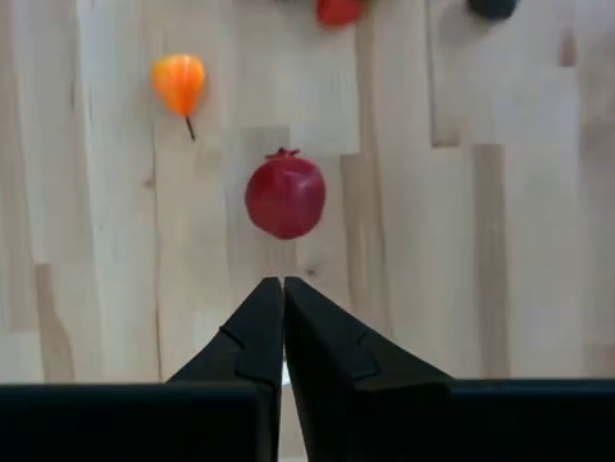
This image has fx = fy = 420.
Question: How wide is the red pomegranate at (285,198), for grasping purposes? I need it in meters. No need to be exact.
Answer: Something like 0.05 m.

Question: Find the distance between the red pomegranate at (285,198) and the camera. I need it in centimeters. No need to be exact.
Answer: Roughly 23 cm from the viewpoint.

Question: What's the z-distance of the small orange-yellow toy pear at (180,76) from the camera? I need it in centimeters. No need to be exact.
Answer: Depth: 24 cm.

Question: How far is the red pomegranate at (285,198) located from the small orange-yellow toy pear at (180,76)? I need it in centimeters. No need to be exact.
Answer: Roughly 9 cm.

